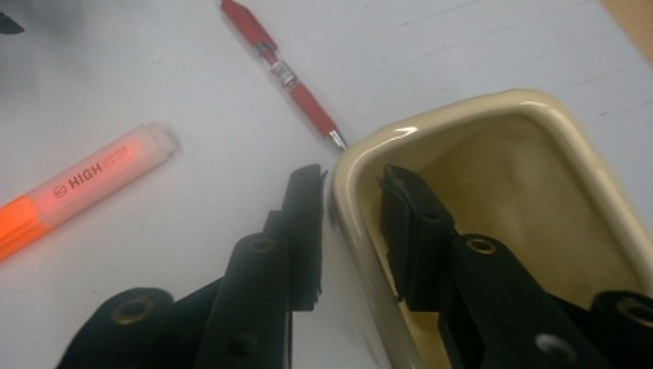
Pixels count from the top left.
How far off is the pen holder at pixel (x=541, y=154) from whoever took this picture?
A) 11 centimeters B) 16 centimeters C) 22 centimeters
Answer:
A
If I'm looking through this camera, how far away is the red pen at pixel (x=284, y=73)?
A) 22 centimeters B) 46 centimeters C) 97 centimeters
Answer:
A
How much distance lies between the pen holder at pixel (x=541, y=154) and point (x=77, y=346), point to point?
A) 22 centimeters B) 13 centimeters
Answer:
B
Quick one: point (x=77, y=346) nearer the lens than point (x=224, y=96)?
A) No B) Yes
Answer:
B
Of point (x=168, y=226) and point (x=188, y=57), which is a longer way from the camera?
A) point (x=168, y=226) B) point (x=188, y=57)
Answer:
B
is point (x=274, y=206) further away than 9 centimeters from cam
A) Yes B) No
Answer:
A
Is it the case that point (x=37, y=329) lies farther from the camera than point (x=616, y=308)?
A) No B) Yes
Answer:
B
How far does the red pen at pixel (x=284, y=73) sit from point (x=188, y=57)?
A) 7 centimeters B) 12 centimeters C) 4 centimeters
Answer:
A
